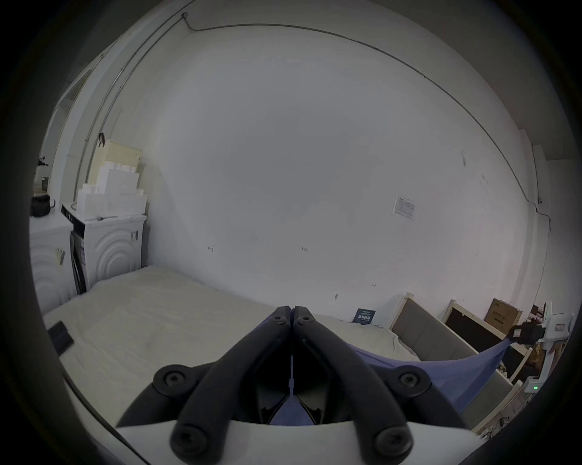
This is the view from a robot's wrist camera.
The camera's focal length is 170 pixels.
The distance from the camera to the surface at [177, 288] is 36 in.
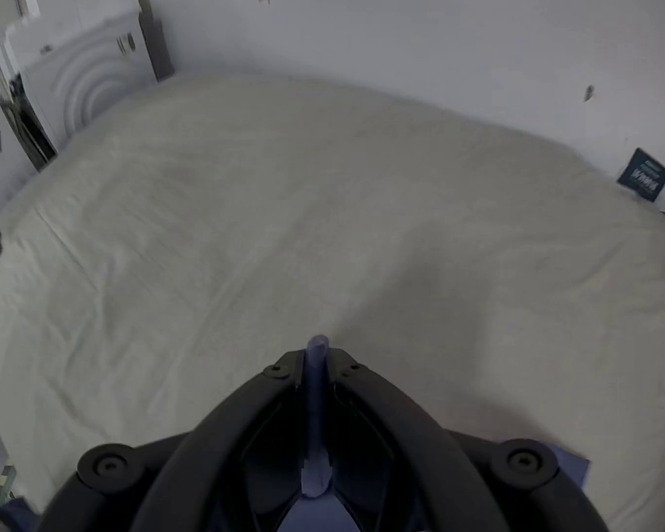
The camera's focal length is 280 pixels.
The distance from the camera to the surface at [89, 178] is 18 in.
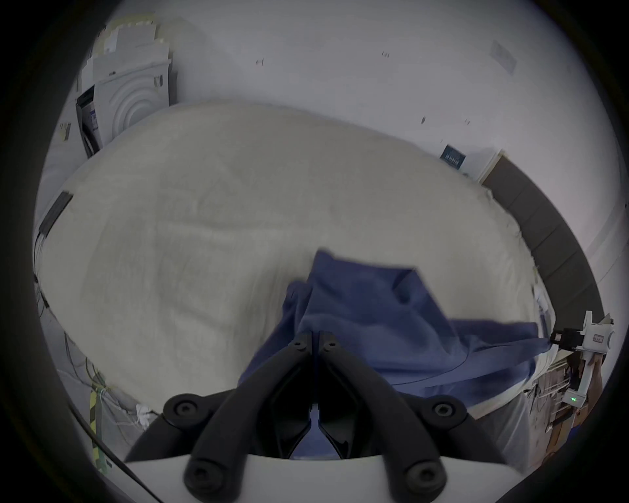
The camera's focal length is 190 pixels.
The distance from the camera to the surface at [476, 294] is 11 in.
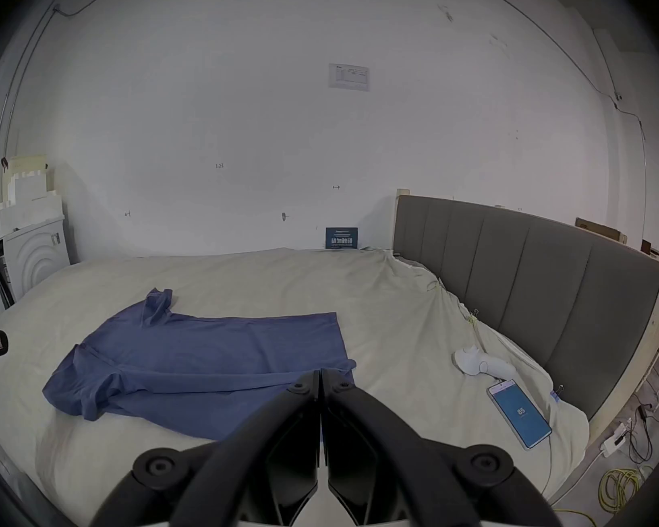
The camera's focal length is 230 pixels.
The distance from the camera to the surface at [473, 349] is 15 in.
